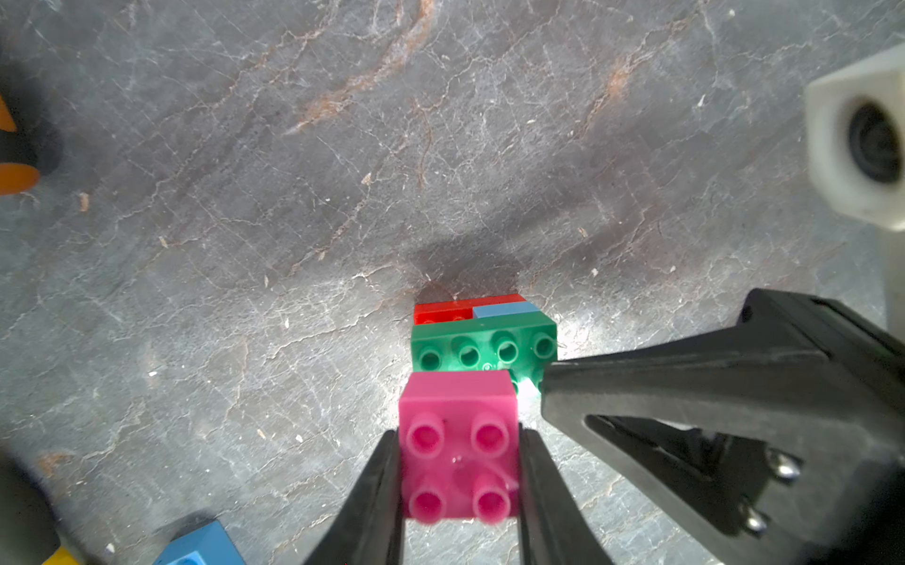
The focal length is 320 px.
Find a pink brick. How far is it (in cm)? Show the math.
Pixel: (457, 408)
Endpoints: (401, 449), (518, 446)
Size in the image = sqrt((518 - 401)^2 + (449 - 446)^2) = 117 px
Actual size ≈ 3.0 cm
Distance from the camera = focal length * actual size / size in the image = 320 * 3.0 / 117 = 8.2 cm
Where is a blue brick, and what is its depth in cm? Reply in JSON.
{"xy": [202, 548], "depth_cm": 17.7}
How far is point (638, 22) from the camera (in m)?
0.177
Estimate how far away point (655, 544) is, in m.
0.229
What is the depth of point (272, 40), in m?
0.159
